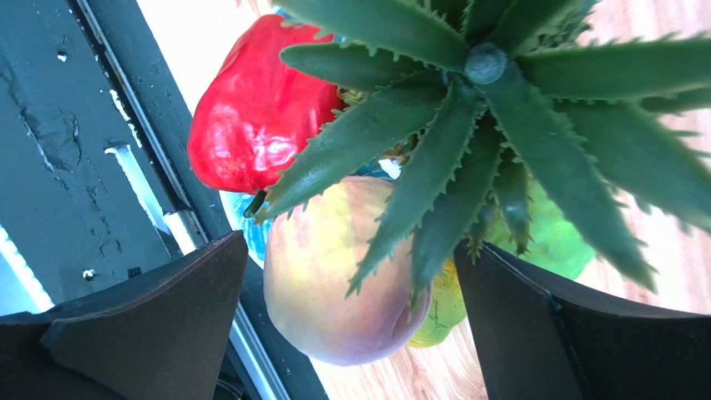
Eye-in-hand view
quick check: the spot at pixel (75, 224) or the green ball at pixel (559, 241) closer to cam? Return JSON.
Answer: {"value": "green ball at pixel (559, 241)"}
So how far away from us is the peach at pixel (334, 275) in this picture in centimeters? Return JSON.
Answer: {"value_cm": 11.4}
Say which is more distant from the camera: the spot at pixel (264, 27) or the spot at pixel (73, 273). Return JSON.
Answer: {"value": "spot at pixel (73, 273)"}
